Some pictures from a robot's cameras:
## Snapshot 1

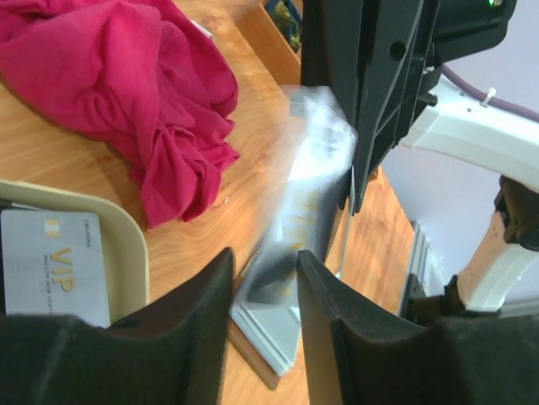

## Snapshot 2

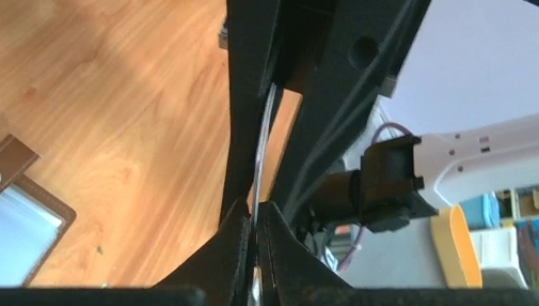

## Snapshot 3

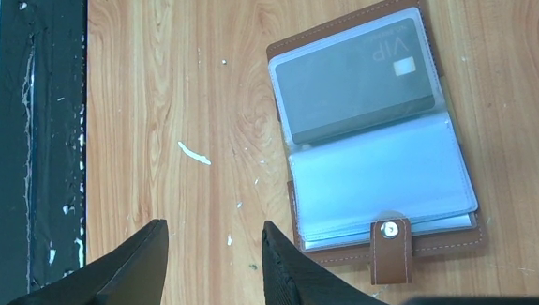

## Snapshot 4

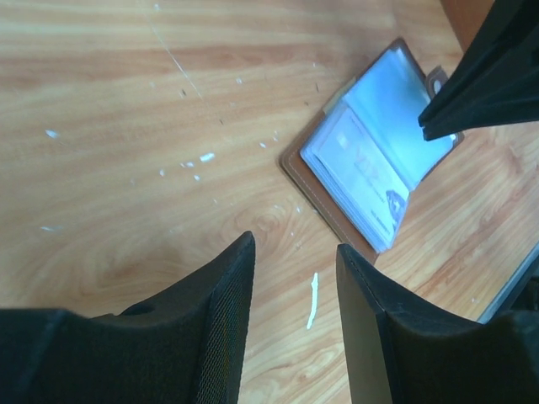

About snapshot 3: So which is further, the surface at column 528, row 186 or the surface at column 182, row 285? the surface at column 182, row 285
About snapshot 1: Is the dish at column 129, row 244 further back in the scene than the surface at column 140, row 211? no
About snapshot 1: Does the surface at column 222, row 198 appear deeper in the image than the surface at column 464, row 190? no
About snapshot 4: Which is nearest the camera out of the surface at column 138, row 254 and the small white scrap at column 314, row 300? the surface at column 138, row 254
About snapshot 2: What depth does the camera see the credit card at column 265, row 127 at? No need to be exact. approx. 0.15 m
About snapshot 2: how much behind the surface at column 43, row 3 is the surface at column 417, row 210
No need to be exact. approx. 0.13 m
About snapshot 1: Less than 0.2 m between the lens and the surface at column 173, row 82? no
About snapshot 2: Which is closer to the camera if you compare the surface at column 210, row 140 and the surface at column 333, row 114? the surface at column 333, row 114
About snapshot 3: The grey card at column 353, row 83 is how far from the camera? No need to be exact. approx. 0.25 m
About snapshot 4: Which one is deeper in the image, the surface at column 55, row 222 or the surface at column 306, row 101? the surface at column 306, row 101
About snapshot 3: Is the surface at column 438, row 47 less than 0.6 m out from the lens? yes
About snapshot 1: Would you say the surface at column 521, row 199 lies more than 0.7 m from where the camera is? no
